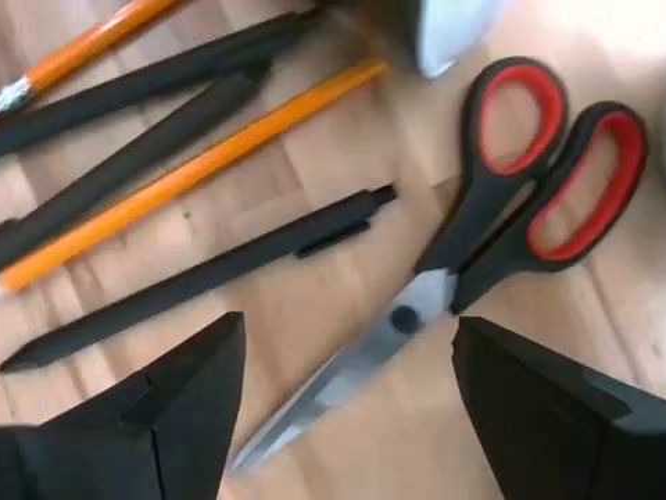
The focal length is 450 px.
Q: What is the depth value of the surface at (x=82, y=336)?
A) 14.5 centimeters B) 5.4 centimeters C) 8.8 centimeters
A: A
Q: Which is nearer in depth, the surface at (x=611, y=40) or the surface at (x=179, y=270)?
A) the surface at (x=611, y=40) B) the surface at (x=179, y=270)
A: B
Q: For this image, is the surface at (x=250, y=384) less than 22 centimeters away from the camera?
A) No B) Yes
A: B
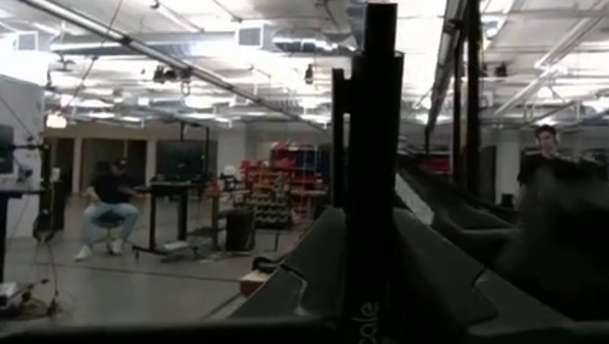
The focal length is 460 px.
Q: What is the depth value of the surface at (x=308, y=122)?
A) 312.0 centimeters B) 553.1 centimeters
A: B
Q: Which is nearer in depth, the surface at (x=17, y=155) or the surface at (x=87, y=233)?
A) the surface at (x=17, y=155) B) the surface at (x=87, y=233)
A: A
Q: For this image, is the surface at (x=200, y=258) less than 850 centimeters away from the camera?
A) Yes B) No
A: A
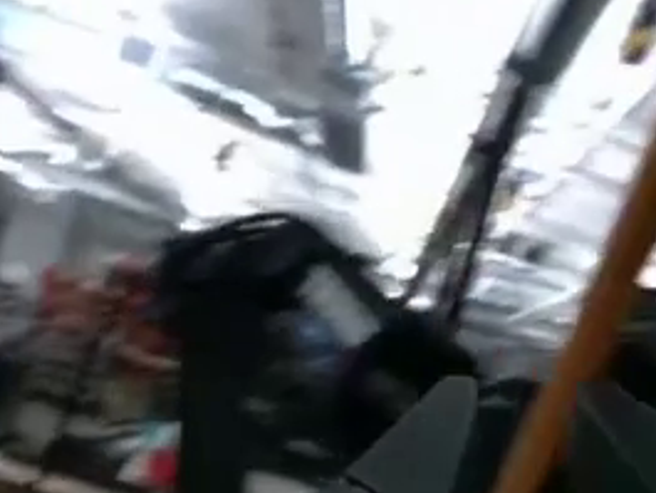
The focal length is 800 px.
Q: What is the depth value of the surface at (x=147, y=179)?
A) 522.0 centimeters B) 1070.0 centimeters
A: A
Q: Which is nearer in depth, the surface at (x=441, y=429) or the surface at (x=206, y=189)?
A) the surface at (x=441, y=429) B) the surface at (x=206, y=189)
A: A
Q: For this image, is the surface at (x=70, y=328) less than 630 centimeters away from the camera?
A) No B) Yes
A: B
